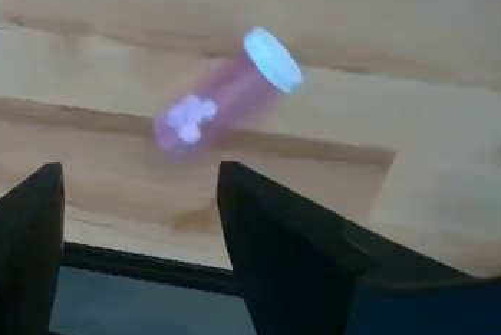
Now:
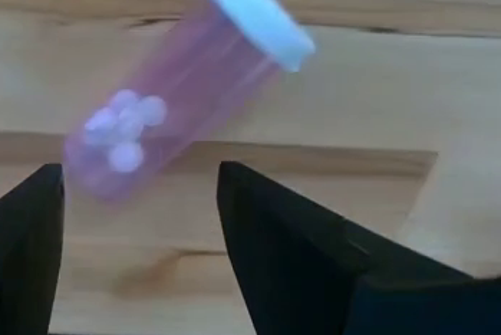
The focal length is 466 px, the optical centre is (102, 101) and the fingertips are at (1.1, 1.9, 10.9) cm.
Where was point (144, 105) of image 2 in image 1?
[203, 105]
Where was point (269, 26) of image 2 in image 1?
[278, 65]
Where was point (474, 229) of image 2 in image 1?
[428, 207]
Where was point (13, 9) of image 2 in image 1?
[132, 43]
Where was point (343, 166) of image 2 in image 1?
[331, 155]
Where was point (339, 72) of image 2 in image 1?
[327, 95]
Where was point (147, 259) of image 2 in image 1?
[198, 205]
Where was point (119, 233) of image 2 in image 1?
[180, 184]
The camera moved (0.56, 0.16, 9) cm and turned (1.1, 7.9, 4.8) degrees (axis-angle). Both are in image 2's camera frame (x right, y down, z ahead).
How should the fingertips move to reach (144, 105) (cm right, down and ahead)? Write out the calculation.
Same point in image 1: (203, 105)
Lens distortion: small
Without the rotation = (203, 105) rotated by (-1.1, -7.9, -4.8) degrees = (138, 108)
Disparity in x = 138 - 144 = -6 px, too small to triangulate
Depth ≈ 13.1 cm
Right of the camera = (x - centre x) × depth / focal length = (144 - 102) × 13.1 / 466 = 1.2 cm
Down from the camera = (y - centre y) × depth / focal length = (105 - 101) × 13.1 / 466 = 0.1 cm
From the fingertips = (right, down, depth) - fingertips = (1.2, 0.1, 13.1) - (1.1, 1.9, 10.9) = (0.1, -1.8, 2.2) cm
Between the fingers? no
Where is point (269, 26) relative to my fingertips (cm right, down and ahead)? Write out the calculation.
Same point in image 1: (278, 65)
Lens distortion: small
Without the rotation = (278, 65) rotated by (-1.1, -7.9, -4.8) degrees = (205, 64)
Disparity in x = 205 - 269 = -64 px
Pixels from centre = 205 - 102 = 103 px
Depth = (focal length × move right - pixels from centre × move ahead) / disparity = (466 × 0.56 - 103 × 9) / (-64) = (260.96 - 927) / (-64) = -666.04 / (-64) = 10.4 cm
Right of the camera = (x - centre x) × depth / focal length = (269 - 102) × 10.4 / 466 = 3.7 cm
Down from the camera = (y - centre y) × depth / focal length = (26 - 101) × 10.4 / 466 = -1.7 cm
From the fingertips = (right, down, depth) - fingertips = (3.7, -1.7, 10.4) - (1.1, 1.9, 10.9) = (2.6, -3.6, -0.5) cm
Between the fingers? no
